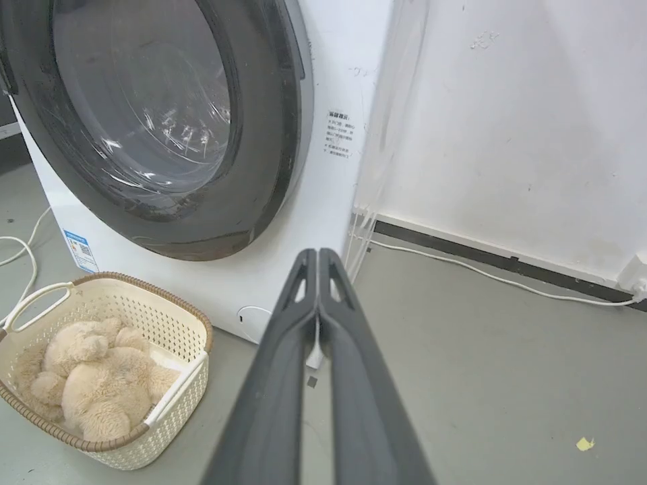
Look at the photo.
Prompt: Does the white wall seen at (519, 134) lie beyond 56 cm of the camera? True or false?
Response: true

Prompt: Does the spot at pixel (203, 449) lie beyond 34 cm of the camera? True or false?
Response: true

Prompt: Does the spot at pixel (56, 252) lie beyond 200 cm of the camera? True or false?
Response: false

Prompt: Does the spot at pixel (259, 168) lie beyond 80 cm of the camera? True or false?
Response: false

